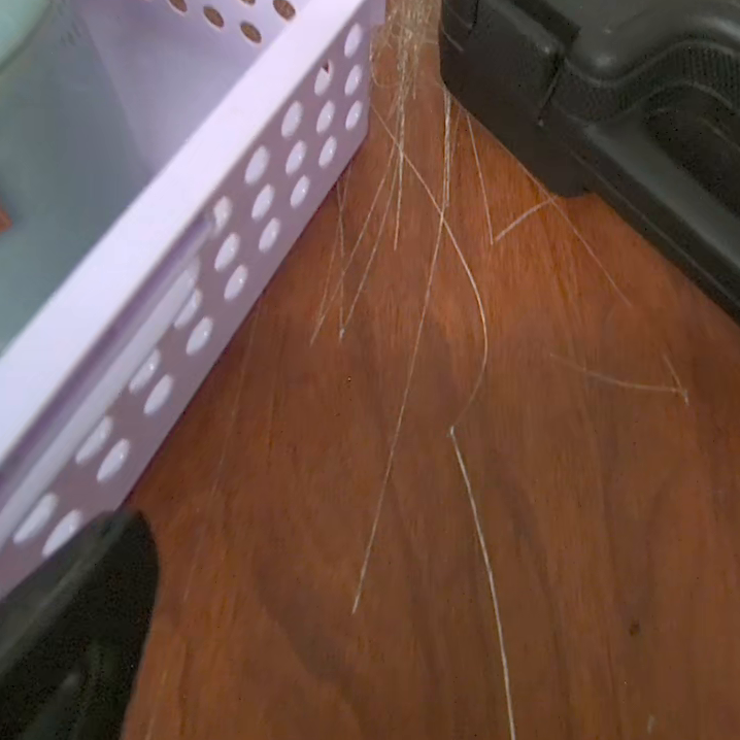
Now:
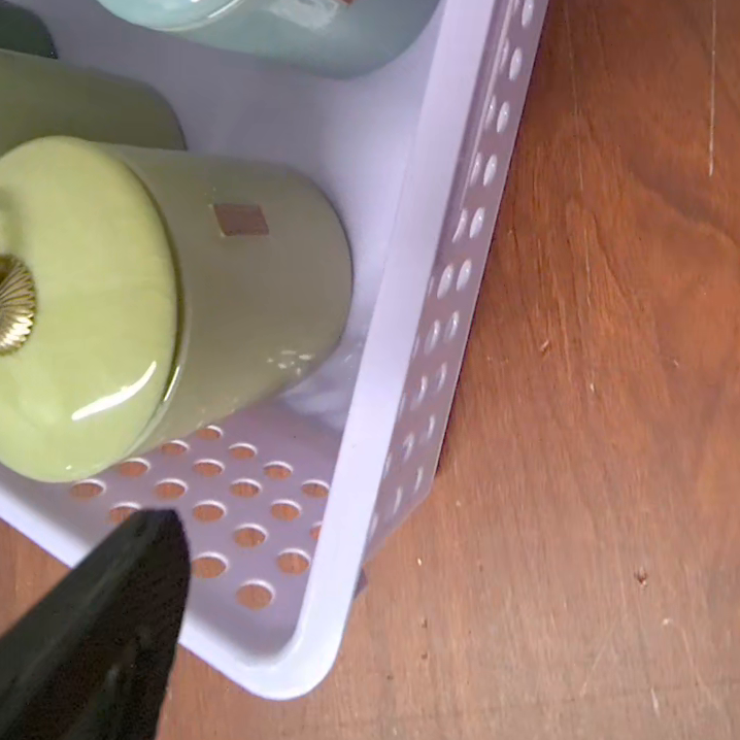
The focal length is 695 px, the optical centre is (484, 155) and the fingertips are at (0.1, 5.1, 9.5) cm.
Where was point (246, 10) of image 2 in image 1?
out of view
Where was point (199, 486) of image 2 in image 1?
out of view
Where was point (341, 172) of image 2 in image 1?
out of view
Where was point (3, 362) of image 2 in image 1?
out of view
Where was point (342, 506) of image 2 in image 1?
out of view
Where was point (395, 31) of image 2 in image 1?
[13, 310]
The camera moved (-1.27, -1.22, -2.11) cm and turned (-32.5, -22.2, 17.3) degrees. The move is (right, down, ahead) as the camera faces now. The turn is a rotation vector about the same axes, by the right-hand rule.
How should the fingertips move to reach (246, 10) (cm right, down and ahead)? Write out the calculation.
In image 1: out of view, so can't triangulate
Depth ≈ 16.7 cm
Right of the camera ≈ -5.7 cm
Down from the camera ≈ -3.2 cm
Offset = (right, down, depth) - fingertips = (-5.7, -3.2, 16.7) - (0.1, 5.1, 9.5) = (-5.8, -8.3, 7.2) cm
Is that point where the fingertips would close? no
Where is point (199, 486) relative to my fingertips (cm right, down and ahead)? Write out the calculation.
In image 1: out of view, so can't triangulate
Depth ≈ 19.4 cm
Right of the camera ≈ -8.0 cm
Down from the camera ≈ 8.6 cm
Offset = (right, down, depth) - fingertips = (-8.0, 8.6, 19.4) - (0.1, 5.1, 9.5) = (-8.1, 3.5, 9.9) cm
Is that point where the fingertips would close? no
